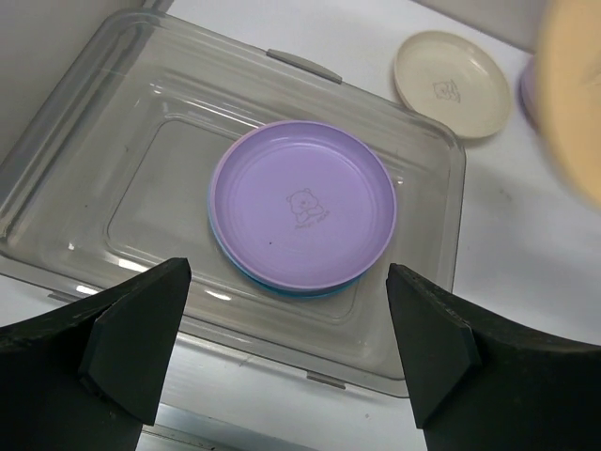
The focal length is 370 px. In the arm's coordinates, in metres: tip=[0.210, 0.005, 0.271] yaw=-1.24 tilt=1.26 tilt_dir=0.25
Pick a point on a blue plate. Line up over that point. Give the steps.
Blue plate: at (282, 287)
Where the gripper would land: (236, 332)
Error right in the picture ~ 0.039 m
Error up in the picture ~ 0.039 m
Picture right, in the arm's axes = (cos(yaw), sin(yaw)) = (cos(-1.24), sin(-1.24)) = (0.325, -0.946)
Picture up, in the arm's axes = (-sin(yaw), cos(yaw)) = (0.946, 0.325)
Move = error right * picture right + error up * picture up = 0.039 * (0.325, -0.946) + 0.039 * (0.946, 0.325) = (0.050, -0.024) m
Target = tip + move = (0.210, 0.005) + (0.050, -0.024) = (0.260, -0.019) m
Length of the move = sqrt(0.050**2 + (-0.024)**2) = 0.055 m
Lined up already (within 0.02 m)? 0.055 >= 0.02, so no
